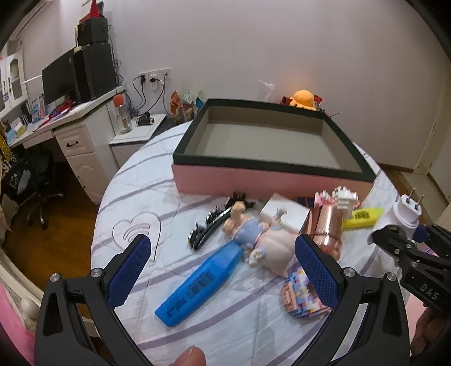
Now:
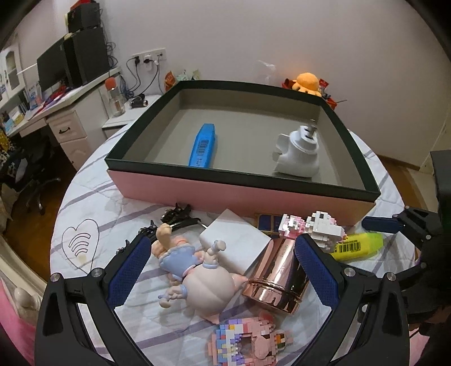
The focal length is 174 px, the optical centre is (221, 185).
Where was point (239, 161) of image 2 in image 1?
hidden
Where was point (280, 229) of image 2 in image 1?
[315, 201]
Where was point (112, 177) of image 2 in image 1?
[174, 172]
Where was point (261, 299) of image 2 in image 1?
[318, 243]
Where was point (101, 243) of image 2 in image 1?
[165, 230]
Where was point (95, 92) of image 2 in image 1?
[103, 108]
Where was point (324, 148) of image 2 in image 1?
[328, 151]
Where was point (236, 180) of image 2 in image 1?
[285, 168]
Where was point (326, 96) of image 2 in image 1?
[320, 111]
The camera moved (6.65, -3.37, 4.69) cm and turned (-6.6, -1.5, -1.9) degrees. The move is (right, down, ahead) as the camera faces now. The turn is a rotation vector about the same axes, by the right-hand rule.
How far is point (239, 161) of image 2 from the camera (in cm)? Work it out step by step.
Match in image 1: hidden, so can't triangulate
Depth by eye ≈ 22.1 cm
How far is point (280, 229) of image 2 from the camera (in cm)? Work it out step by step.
Match in image 1: (315, 201)
Lens distortion: too large to triangulate
Depth by eye ≈ 13.3 cm
